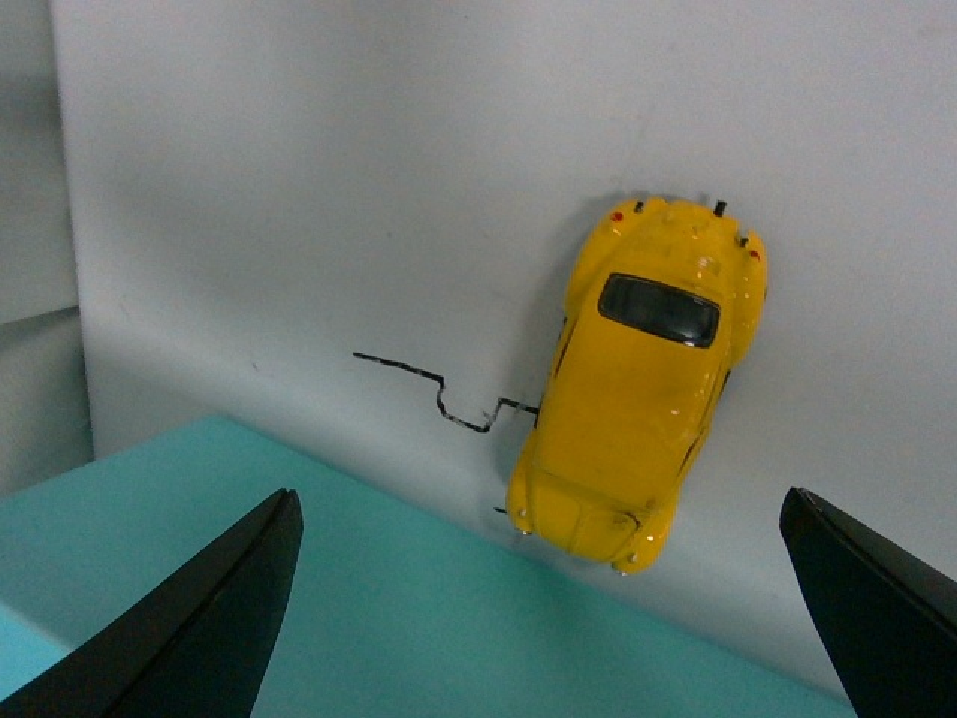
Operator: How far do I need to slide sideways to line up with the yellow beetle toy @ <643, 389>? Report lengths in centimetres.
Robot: 2.8 right
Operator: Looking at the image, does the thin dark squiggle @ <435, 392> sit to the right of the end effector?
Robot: no
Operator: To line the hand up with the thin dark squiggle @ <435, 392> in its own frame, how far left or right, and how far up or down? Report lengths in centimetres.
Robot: 2.2 left and 3.4 down
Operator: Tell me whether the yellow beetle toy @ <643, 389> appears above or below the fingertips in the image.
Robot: above
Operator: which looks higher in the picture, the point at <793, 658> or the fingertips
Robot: the fingertips
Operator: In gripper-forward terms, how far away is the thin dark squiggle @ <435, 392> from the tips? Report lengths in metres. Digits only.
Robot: 0.086
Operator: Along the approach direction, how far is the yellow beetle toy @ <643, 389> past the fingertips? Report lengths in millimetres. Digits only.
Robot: 35
